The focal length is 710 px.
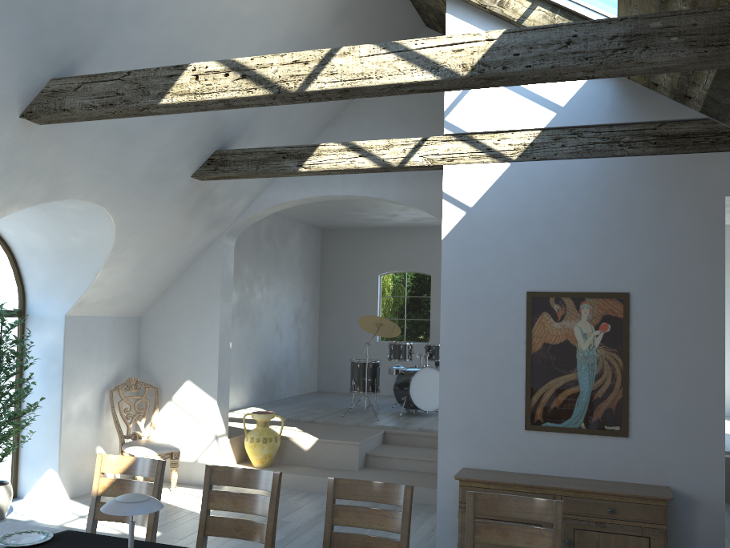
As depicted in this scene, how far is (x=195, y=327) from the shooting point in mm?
7814

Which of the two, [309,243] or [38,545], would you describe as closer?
[38,545]

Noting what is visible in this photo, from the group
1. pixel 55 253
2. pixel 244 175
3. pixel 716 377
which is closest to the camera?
pixel 716 377

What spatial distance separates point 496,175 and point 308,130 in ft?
7.95

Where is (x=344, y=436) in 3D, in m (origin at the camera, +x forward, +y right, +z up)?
(8.24, -0.24, -1.89)

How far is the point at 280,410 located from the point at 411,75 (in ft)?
23.4

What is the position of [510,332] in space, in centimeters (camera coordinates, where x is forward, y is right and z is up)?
(543, 111, -45)

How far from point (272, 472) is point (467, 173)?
2.89m

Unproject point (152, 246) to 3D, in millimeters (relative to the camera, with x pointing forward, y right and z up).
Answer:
(7010, -2089, 271)

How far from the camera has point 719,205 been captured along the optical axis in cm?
501

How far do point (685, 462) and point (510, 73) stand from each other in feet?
10.2

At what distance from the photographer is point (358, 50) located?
3862 mm

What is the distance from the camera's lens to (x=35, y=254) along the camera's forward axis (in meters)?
6.88

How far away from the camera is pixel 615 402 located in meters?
5.15

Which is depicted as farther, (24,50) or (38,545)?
(24,50)

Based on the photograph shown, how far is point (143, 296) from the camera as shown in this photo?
773 cm

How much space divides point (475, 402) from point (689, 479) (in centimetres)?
158

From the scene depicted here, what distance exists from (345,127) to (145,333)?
322 centimetres

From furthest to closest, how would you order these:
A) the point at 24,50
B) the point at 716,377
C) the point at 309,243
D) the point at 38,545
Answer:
the point at 309,243 → the point at 716,377 → the point at 24,50 → the point at 38,545

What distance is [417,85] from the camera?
3796mm

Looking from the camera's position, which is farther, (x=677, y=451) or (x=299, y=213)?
(x=299, y=213)

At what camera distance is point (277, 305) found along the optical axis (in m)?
11.3

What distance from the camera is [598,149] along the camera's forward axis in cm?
532
